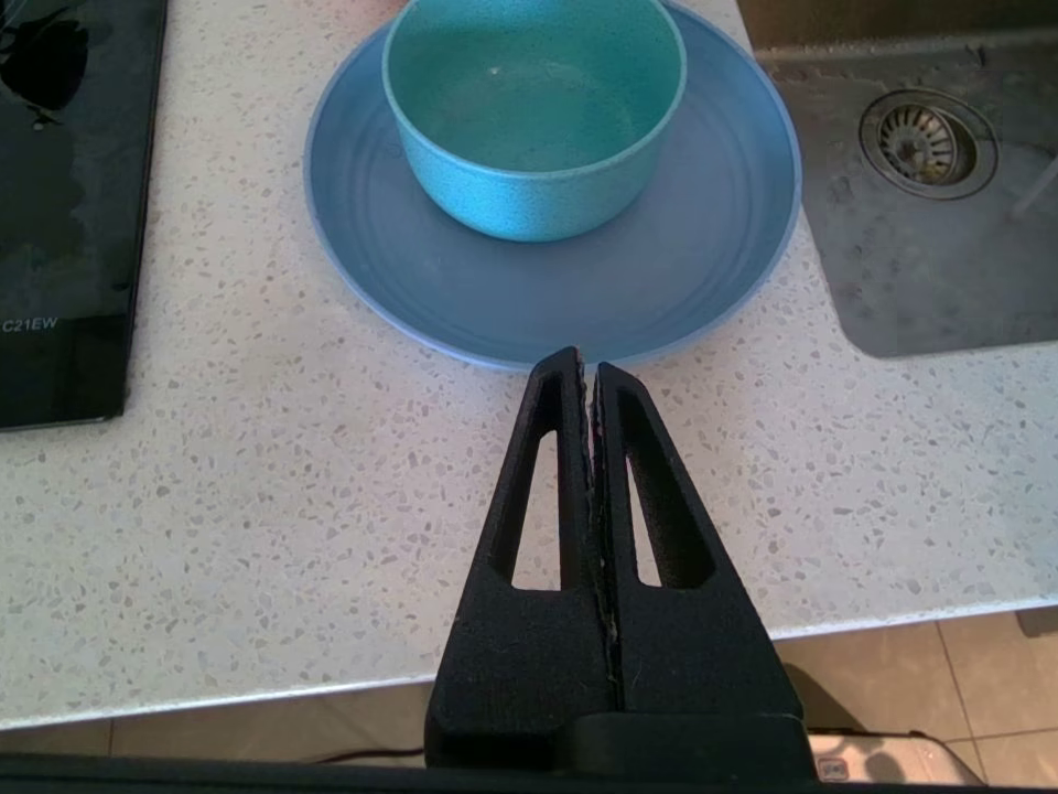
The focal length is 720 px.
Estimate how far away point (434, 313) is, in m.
0.282
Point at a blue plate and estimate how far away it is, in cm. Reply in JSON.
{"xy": [619, 290], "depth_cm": 29.4}
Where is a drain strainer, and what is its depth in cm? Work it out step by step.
Location: (928, 136)
Endpoints: (862, 121), (996, 166)
Size in the image = √((996 − 862)² + (166 − 121)²) = 141 px
True size ≈ 6.5 cm
Distance = focal length × true size / size in the image = 720 × 6.5 / 141 = 33.2 cm
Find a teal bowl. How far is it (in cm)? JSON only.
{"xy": [531, 84], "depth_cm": 32.6}
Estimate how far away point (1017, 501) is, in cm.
27.2
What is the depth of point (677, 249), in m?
0.298
